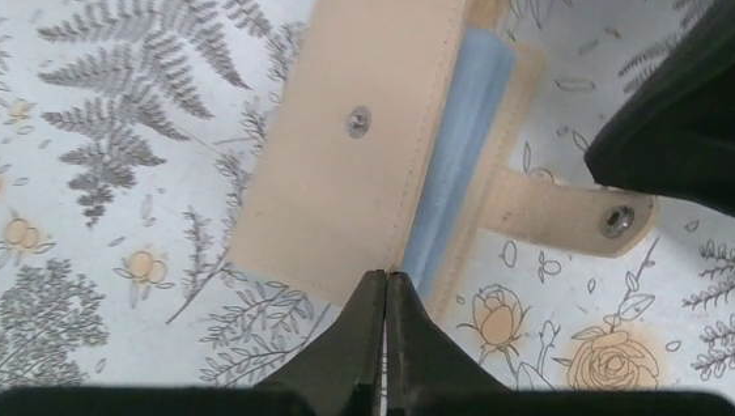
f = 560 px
Input: Estimate how far from the lens the surface at [697, 245] is. Answer in inches. Tell me briefly.
Output: Its depth is about 6.7 inches.
Input: Estimate how far from the lens the surface at [268, 181] is. Answer in inches. Tell me briefly.
Output: Its depth is about 7.0 inches.
Input: Estimate how far from the lens the surface at [623, 233] is. Answer in inches. Tell me briefly.
Output: Its depth is about 6.1 inches.
Input: Estimate how far from the lens the surface at [76, 373] is. Answer in inches. Tell me briefly.
Output: Its depth is about 8.6 inches.
Input: Estimate how far from the lens the surface at [590, 346] is. Answer in inches. Tell me briefly.
Output: Its depth is about 6.8 inches.
Input: Estimate how far from the lens the surface at [272, 153] is. Answer in inches. Tell me briefly.
Output: Its depth is about 7.0 inches.
